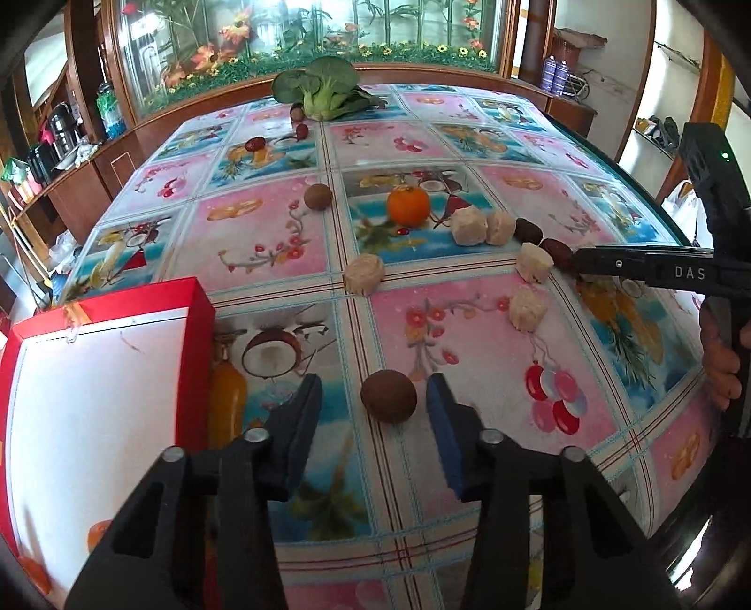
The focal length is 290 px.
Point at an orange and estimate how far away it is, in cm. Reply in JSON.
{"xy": [408, 204], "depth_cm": 19.1}
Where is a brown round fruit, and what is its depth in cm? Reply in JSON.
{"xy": [387, 392], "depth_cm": 11.7}
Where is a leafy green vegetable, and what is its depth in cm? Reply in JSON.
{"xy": [327, 89], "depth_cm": 31.7}
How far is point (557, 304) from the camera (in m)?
0.166
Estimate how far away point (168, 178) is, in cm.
27.5
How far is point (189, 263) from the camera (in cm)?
18.9
